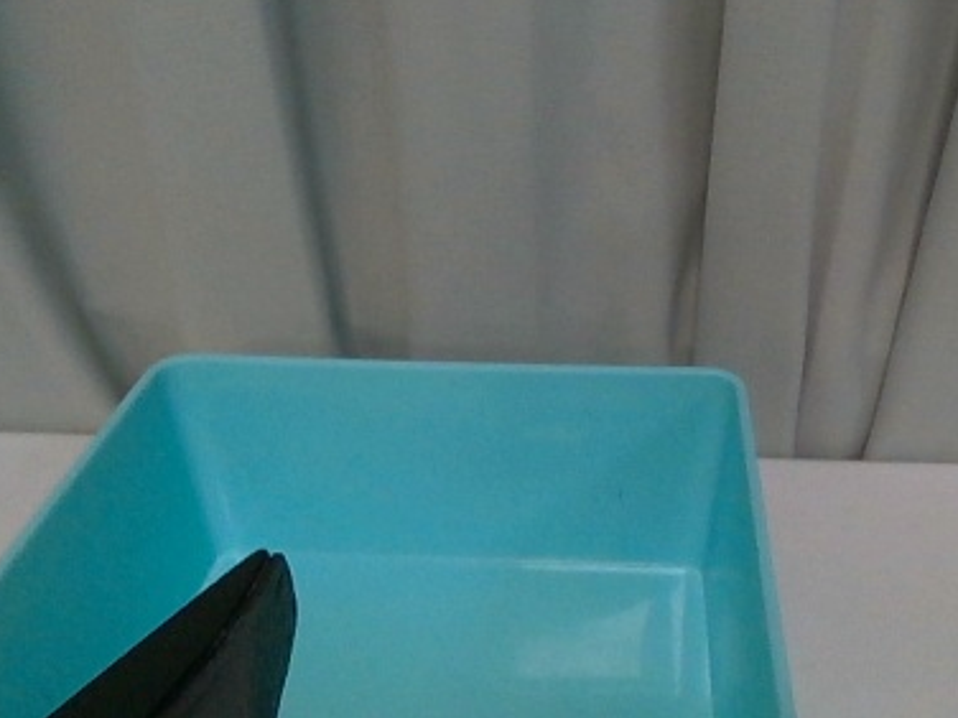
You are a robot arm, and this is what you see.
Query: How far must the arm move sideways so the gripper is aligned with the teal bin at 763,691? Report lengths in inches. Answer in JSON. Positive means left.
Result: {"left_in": -1.5}
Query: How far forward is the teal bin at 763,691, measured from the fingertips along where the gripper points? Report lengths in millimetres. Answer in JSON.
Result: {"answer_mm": 122}
